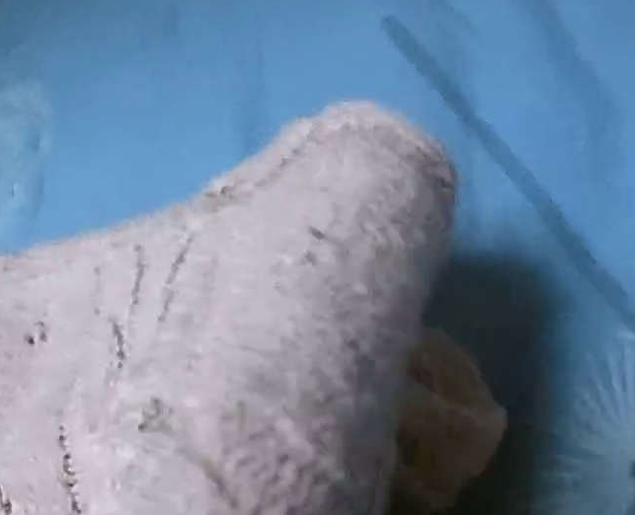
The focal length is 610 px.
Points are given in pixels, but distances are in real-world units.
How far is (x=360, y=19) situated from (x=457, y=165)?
7.6 centimetres

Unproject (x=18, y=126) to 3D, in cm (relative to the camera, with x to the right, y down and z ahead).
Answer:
(-14.6, -7.3, 27.7)

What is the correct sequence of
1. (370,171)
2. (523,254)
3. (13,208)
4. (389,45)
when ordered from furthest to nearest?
(13,208), (389,45), (523,254), (370,171)

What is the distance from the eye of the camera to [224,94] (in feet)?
0.685

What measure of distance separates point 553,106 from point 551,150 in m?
0.015

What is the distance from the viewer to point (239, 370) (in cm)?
7.2

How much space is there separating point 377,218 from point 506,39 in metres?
0.109

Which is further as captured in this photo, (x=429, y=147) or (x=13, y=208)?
(x=13, y=208)

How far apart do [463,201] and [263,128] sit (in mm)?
74

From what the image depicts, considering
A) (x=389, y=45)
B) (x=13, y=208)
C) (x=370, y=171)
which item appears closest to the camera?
(x=370, y=171)

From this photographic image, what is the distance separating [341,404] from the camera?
7.3cm

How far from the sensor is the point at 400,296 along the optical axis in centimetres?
8.4

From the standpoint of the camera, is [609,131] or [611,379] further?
[609,131]

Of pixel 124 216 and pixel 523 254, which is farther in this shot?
pixel 124 216

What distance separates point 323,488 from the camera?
68mm

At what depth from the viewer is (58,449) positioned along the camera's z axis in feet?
0.393

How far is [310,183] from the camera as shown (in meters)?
0.091

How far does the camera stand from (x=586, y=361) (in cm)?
11.3

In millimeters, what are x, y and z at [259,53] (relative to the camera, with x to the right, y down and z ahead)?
(-18, -75, 212)

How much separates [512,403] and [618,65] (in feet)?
0.315

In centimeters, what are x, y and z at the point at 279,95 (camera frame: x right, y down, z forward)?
(-1.1, -5.4, 19.5)

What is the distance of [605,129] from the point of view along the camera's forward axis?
137 mm

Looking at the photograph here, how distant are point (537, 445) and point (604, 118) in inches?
3.24
